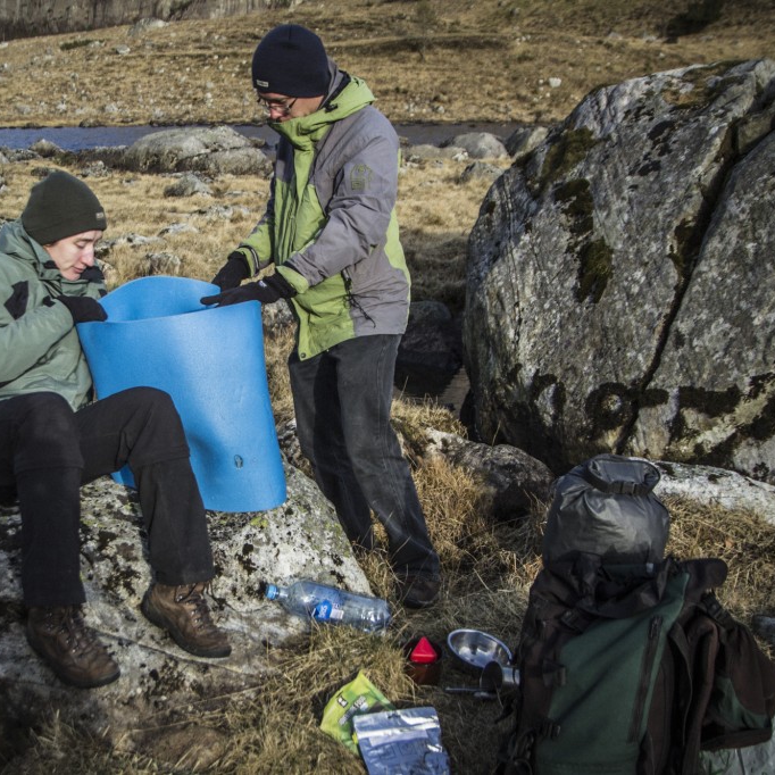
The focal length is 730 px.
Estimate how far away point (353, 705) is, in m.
2.53
